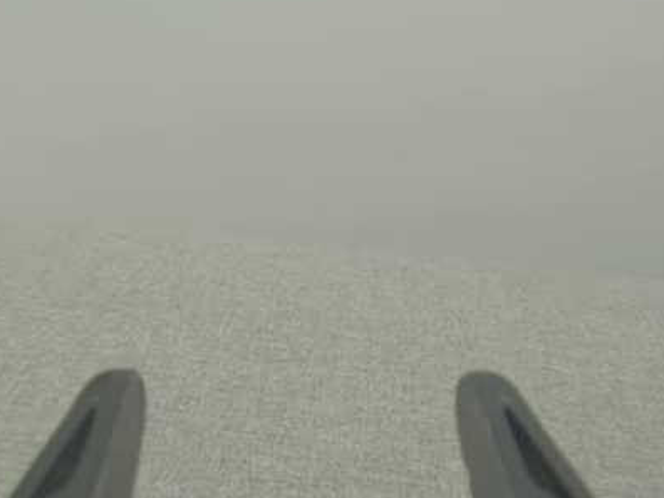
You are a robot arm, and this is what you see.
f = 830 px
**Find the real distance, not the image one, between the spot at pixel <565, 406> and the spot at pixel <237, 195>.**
around 48.4 centimetres

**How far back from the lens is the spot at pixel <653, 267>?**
around 69.7 centimetres

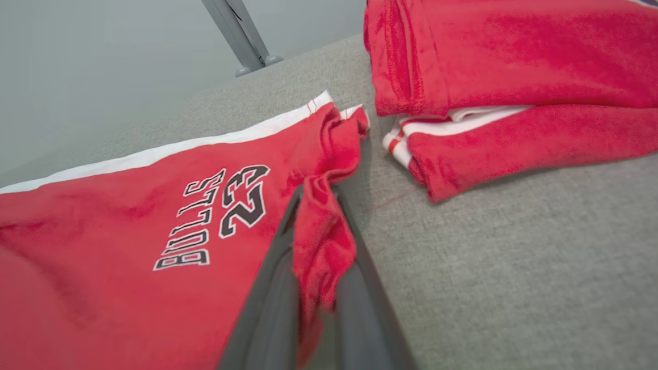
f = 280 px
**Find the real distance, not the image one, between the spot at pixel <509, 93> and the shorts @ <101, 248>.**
around 22.9 centimetres

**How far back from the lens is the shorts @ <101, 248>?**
around 15.3 centimetres

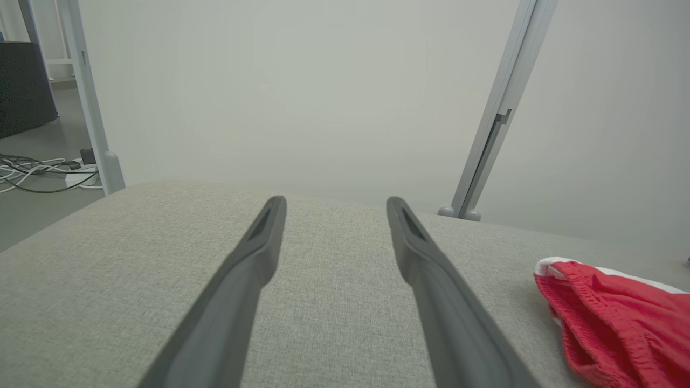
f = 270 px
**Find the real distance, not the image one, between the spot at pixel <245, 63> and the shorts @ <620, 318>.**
around 71.4 centimetres

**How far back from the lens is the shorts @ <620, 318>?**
around 18.0 centimetres

